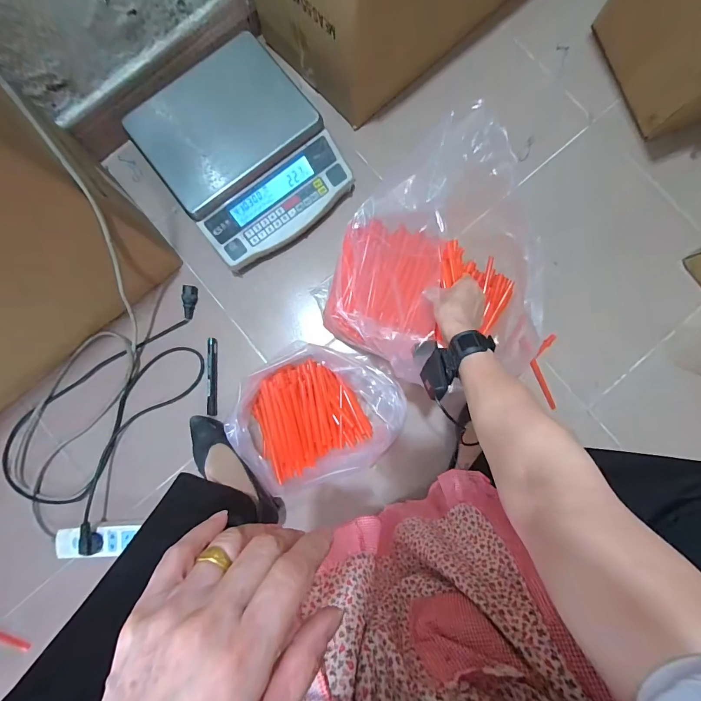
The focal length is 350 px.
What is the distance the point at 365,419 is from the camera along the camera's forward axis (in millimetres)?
634

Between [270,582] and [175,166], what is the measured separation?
63.9cm

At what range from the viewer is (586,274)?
64.6 centimetres

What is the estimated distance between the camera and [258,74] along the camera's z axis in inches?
23.12

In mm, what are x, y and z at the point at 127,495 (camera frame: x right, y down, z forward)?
(-422, 275, 656)

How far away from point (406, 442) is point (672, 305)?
0.552 metres

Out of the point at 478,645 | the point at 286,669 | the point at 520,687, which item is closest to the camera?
the point at 286,669

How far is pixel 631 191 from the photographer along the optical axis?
2.023ft

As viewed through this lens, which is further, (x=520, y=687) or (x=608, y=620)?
(x=520, y=687)

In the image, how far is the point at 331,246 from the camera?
0.683 m

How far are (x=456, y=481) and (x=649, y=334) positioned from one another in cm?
46.7

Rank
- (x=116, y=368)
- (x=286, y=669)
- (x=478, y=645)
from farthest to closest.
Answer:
(x=116, y=368)
(x=478, y=645)
(x=286, y=669)

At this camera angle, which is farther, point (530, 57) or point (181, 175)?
point (530, 57)

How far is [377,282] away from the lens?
549 millimetres

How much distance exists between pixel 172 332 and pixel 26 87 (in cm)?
42.6

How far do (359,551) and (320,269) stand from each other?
1.586ft

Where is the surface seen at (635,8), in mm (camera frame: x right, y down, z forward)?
(509, -610, 618)

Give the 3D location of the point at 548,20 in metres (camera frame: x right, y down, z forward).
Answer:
(0.399, -0.665, 0.697)

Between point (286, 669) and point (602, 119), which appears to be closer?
point (286, 669)

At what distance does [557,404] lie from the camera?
25.27 inches

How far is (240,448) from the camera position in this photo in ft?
1.871

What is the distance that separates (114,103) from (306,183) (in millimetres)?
393

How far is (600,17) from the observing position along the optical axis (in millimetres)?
672
